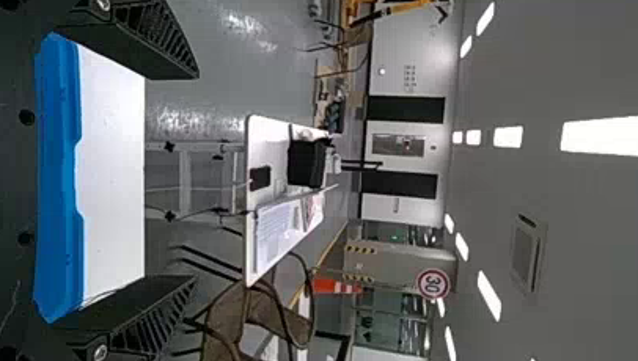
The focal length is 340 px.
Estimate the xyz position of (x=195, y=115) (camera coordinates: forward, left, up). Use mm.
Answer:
(2067, 747, 396)

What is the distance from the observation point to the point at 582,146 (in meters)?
2.78

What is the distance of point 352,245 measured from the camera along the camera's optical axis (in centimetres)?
840.3

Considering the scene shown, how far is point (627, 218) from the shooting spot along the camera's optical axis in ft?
7.58

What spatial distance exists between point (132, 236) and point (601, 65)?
3.61m

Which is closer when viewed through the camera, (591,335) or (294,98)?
(591,335)

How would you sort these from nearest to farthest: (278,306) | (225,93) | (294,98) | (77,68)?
(77,68), (278,306), (225,93), (294,98)

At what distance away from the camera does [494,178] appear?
5446 millimetres

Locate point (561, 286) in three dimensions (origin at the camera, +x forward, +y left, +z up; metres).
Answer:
(3.090, -2.248, -0.984)

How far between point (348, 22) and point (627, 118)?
467.0 cm

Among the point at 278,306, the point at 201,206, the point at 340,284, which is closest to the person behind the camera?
the point at 278,306

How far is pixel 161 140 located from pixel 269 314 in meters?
1.20

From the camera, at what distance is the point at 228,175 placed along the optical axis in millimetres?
2469

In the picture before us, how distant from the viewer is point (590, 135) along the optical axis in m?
2.67

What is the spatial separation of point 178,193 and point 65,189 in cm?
160.7

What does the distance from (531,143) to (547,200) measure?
33.68 inches

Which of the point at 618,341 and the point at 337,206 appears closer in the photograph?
the point at 618,341

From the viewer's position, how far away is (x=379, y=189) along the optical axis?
9778mm

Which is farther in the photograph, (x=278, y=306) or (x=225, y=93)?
(x=225, y=93)

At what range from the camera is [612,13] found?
2677mm

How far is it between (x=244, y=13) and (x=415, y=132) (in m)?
7.33

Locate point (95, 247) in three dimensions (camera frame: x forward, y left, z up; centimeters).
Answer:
(49.8, 32.6, -9.8)

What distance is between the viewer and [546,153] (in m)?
3.66
